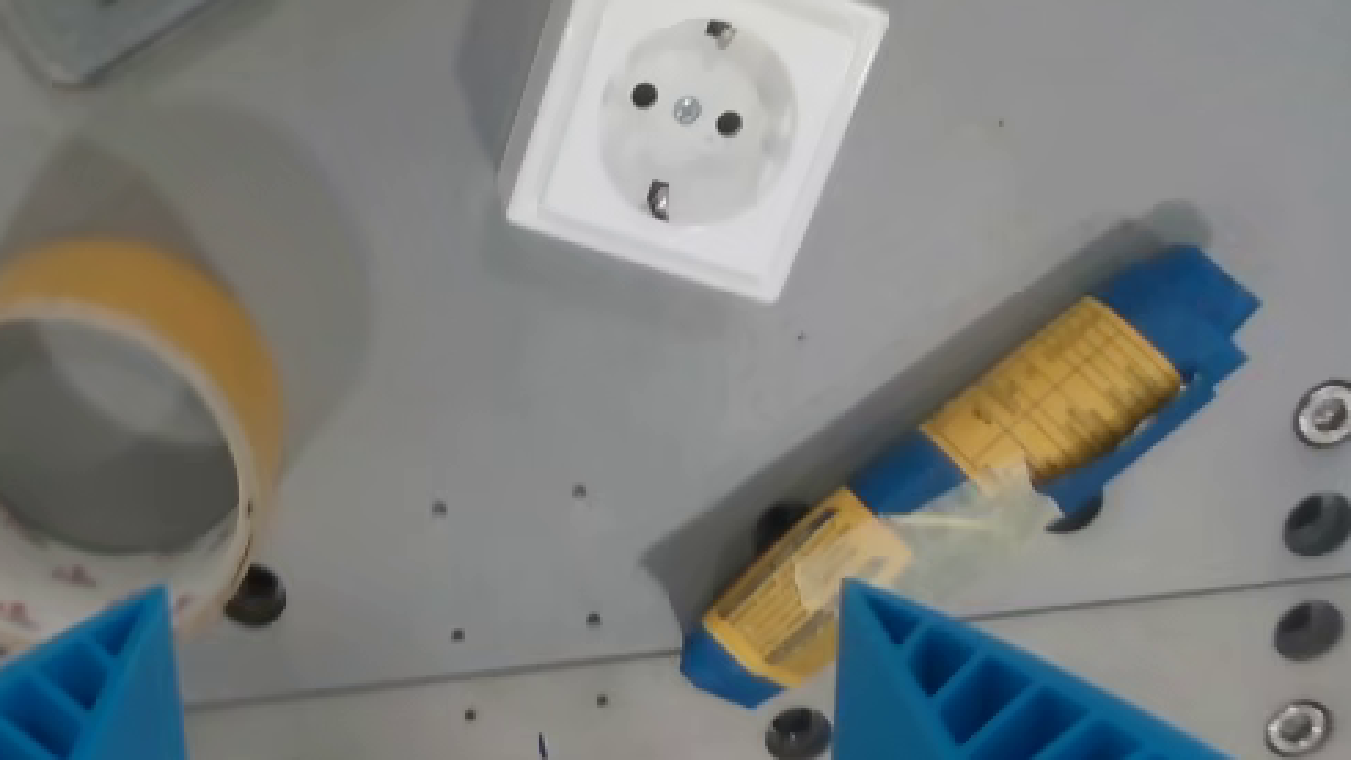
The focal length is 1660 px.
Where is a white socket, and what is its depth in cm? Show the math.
Location: (697, 75)
Edge pixels: (539, 56), (833, 154)
Apparent span = sqrt((833 - 539)^2 + (154 - 56)^2) = 310 px
Physical span: about 6.4 cm
Depth = focal length * physical span / apparent span = 1660 * 6.4 / 310 = 34.3 cm
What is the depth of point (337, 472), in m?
0.421
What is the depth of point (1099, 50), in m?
0.378
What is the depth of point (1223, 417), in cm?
41.7
